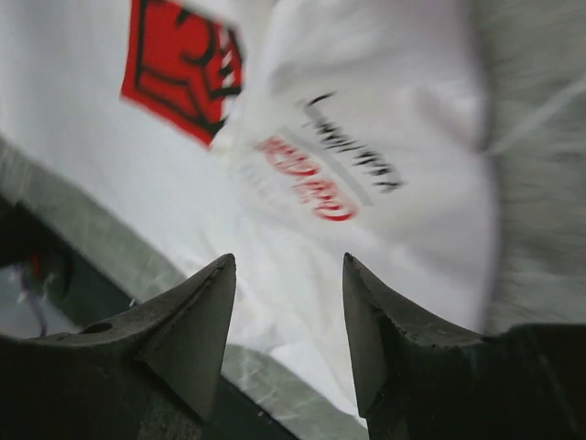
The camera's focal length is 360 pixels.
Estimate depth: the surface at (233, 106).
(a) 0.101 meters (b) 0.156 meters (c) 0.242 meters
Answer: c
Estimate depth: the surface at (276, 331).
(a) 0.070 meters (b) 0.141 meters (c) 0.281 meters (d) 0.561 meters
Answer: c
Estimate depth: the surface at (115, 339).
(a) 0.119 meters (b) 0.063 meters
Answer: b
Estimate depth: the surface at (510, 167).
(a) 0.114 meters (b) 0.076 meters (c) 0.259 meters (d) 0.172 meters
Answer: d
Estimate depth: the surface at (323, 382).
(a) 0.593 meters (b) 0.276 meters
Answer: b
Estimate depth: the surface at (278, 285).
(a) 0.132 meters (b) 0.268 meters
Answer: b
